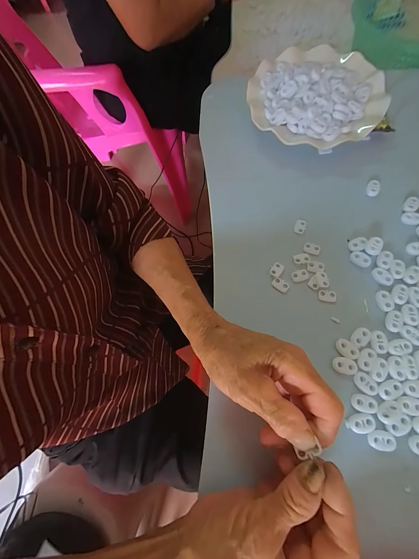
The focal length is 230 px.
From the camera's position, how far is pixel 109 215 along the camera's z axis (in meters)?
0.249

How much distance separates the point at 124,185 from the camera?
0.890ft

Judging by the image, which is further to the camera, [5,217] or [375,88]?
[375,88]

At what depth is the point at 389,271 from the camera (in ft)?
0.831

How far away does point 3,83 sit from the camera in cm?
14.4

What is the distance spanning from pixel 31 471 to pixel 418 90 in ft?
4.304

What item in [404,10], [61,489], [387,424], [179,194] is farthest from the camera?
[179,194]

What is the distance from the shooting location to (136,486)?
1.152ft

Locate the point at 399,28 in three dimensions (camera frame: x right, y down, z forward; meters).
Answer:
(0.369, -0.489, 0.454)

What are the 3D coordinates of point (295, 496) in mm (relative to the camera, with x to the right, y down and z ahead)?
(54, 136, 146)

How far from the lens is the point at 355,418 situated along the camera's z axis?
0.691 feet

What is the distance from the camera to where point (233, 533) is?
14.3 centimetres

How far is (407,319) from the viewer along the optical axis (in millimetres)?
236

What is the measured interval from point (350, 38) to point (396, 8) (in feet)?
0.288

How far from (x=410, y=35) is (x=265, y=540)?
806mm

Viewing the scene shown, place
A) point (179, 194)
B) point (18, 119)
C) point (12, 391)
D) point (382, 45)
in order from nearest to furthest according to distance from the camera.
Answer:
point (18, 119), point (12, 391), point (382, 45), point (179, 194)

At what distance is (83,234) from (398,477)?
0.356 m

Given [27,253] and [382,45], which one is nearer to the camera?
[27,253]

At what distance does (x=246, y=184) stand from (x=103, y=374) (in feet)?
1.093

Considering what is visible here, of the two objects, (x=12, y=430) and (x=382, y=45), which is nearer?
(x=12, y=430)

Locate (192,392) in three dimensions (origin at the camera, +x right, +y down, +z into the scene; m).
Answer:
(-0.031, 0.210, 0.434)

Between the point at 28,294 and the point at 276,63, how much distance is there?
0.419 metres

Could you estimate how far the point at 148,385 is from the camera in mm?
364
